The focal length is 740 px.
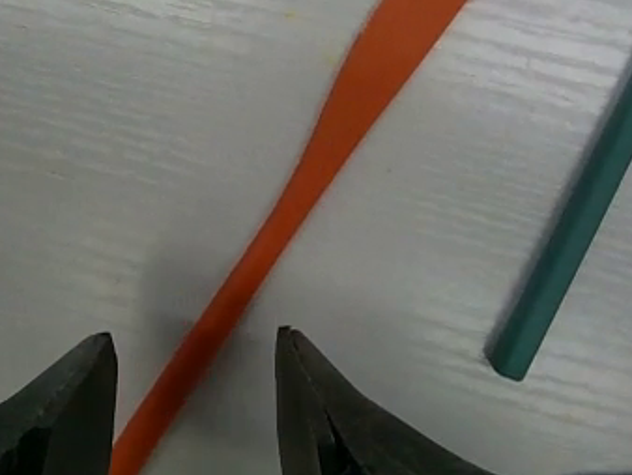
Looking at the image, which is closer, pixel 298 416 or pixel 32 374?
pixel 298 416

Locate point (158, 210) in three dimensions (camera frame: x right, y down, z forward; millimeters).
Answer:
(-35, -6, 163)

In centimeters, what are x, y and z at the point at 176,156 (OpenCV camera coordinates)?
(-3.1, -1.8, 16.0)

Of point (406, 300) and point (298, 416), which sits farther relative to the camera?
point (406, 300)

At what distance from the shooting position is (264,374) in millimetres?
171

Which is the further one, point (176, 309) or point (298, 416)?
point (176, 309)

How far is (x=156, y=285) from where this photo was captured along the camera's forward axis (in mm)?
166

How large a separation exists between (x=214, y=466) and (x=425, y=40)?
10.8cm

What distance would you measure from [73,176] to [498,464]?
11.8cm

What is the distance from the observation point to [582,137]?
0.163 meters

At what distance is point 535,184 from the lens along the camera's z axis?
165 millimetres

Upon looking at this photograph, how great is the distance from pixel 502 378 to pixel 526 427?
0.013 meters

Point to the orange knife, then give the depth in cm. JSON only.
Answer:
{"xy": [367, 83], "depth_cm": 15.8}

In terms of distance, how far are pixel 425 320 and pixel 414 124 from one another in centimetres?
4.4

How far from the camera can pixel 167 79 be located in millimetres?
157

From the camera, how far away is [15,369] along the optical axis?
0.169 metres

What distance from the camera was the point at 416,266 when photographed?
167 millimetres

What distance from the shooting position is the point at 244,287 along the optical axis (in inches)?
6.54

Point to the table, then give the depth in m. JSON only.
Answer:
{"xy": [143, 45], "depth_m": 0.155}
